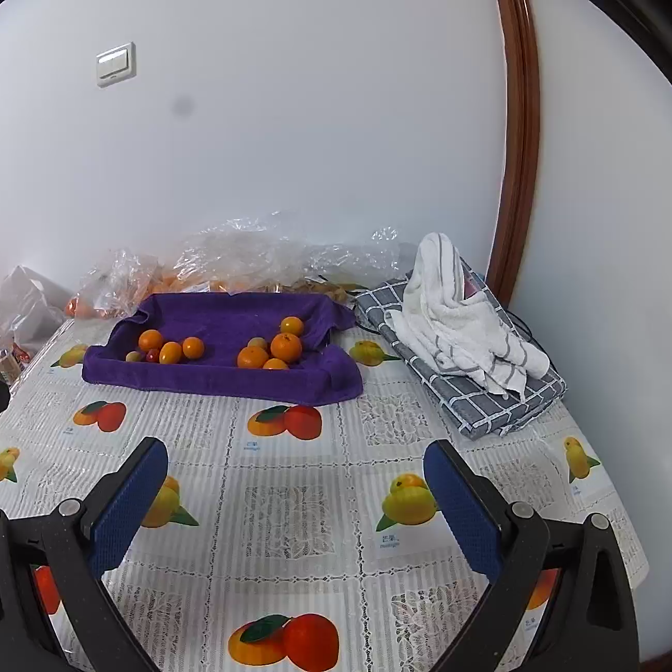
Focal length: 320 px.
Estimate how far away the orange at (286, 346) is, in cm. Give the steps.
True size ~ 4.1 cm
Opposite edges: (272, 340), (301, 353)
Size in the image = sqrt((301 - 272)**2 + (353 - 340)**2) = 32 px
Distance from the camera = focal length * true size / size in the image = 320 * 4.1 / 32 = 41.0 cm
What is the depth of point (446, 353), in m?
0.375
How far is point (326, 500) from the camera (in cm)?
27.4
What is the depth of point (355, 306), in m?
0.560
